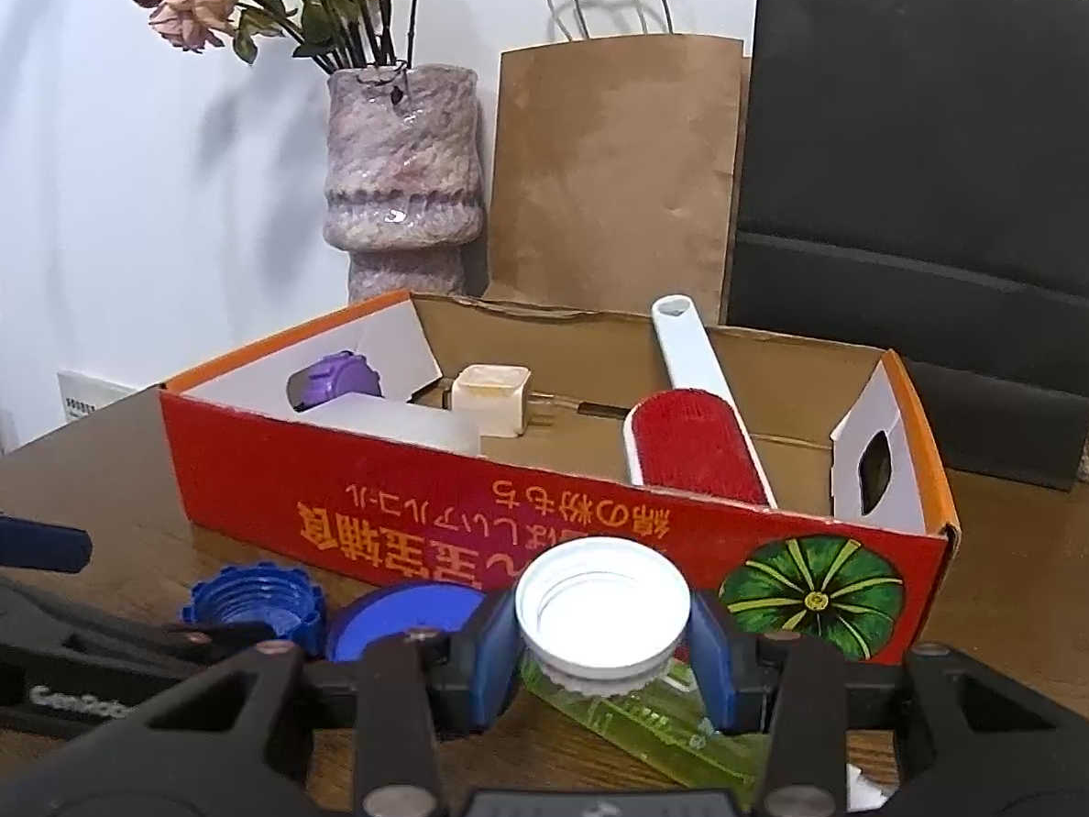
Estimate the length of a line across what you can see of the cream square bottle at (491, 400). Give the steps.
Actual size ≈ 4.7 cm
Opposite edges: (449, 397), (526, 403)
Size in the image = √((526 − 449)² + (403 − 397)²) = 77 px
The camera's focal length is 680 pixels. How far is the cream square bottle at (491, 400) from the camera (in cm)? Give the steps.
Depth = focal length × actual size ÷ size in the image = 680 × 4.7 ÷ 77 = 41.5 cm
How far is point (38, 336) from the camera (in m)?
0.985
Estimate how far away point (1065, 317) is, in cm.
34.9
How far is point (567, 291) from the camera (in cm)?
50.9
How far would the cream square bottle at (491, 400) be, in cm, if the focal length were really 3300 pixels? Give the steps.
Depth = focal length × actual size ÷ size in the image = 3300 × 4.7 ÷ 77 = 201.4 cm
